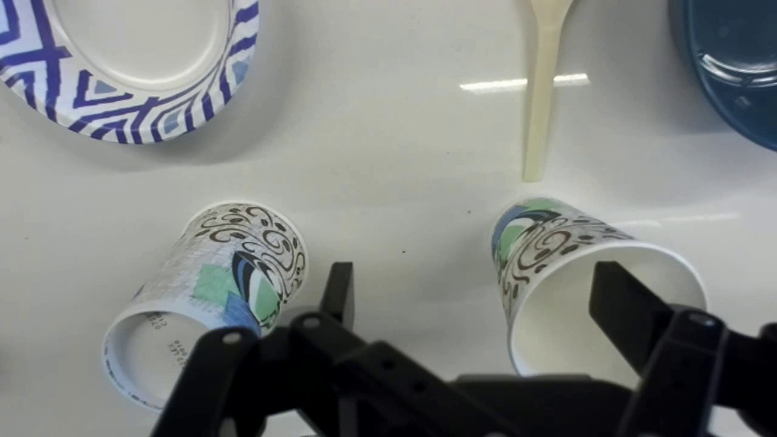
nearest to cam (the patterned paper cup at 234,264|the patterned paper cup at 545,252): The patterned paper cup at 545,252.
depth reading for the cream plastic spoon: 26 cm.
